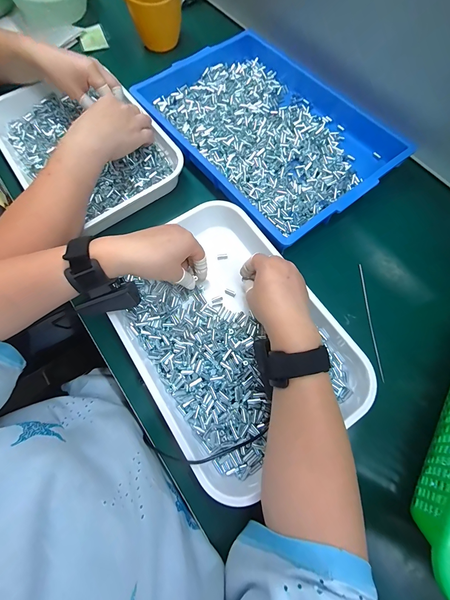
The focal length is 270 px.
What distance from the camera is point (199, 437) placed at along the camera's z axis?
32.3cm

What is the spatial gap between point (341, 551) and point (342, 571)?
12mm

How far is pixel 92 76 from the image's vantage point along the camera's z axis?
16.47 inches

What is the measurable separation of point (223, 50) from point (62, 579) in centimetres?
78.8

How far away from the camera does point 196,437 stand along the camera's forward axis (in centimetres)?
32.2

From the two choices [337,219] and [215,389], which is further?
[337,219]

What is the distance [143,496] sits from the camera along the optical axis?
10.22 inches

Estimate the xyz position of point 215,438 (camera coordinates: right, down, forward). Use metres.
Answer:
(-0.011, 0.165, 0.319)

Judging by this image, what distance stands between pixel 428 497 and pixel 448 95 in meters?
0.62

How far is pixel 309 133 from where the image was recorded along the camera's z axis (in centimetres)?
47.7

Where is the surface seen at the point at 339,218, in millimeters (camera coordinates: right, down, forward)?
(190, -135, 446)

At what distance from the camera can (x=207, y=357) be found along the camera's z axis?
341mm

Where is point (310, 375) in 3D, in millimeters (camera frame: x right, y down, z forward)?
(81, 72, 255)

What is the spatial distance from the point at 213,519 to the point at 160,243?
1.052 ft

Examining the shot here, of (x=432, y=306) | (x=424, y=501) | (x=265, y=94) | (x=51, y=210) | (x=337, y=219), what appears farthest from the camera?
(x=265, y=94)

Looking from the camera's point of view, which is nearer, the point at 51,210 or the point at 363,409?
the point at 363,409

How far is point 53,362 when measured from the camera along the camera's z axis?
2.466ft

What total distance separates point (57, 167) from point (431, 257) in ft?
1.84

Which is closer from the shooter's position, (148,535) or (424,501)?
(148,535)

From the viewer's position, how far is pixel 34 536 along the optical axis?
0.640 feet

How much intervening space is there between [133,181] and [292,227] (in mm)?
276

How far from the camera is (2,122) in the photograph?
50.4cm

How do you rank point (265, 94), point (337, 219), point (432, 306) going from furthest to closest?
point (265, 94), point (337, 219), point (432, 306)
